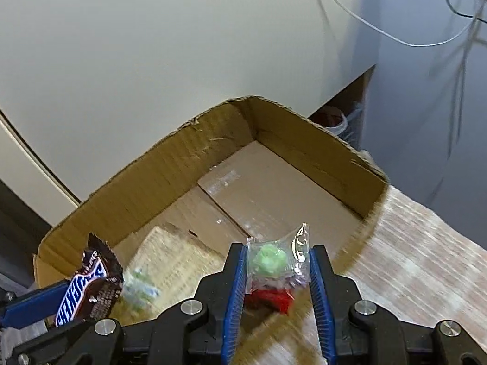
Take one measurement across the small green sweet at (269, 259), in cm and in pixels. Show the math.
Real size: about 1.5 cm
Edges: (269, 243), (269, 277)
Apparent size = 277 - 243 = 34 px
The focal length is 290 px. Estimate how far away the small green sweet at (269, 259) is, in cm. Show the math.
Depth = focal length * real size / apparent size = 290 * 1.5 / 34 = 12.8 cm
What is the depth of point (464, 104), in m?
0.489
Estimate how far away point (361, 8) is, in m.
0.452
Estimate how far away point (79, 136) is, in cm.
23.4
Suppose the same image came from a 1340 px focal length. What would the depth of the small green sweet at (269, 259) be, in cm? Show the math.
Depth = focal length * real size / apparent size = 1340 * 1.5 / 34 = 59.1 cm
